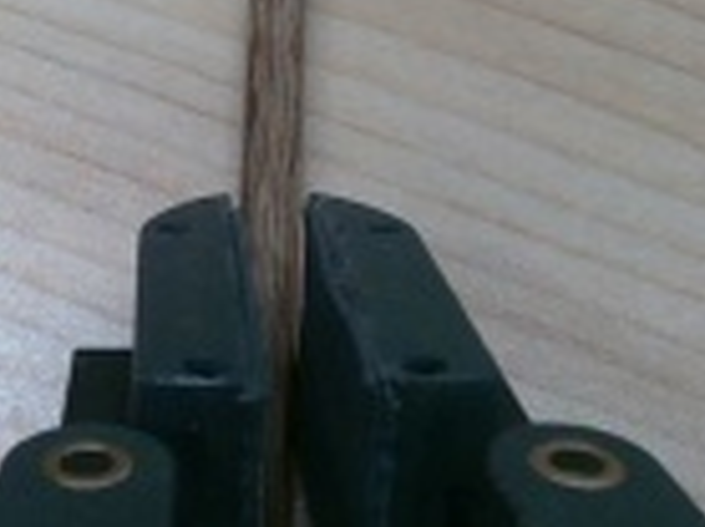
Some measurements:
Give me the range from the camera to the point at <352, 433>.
About 3.1 inches.
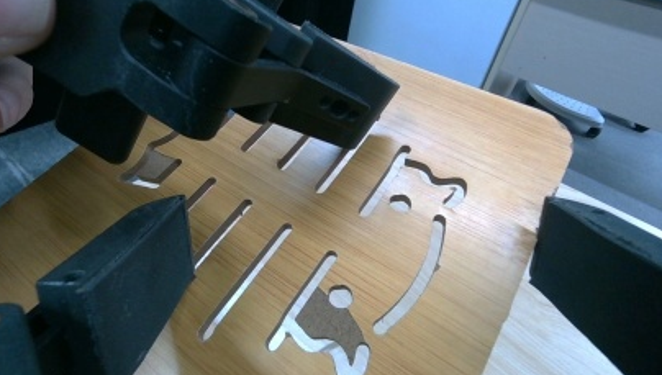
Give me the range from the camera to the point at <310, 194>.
About 3.9 inches.
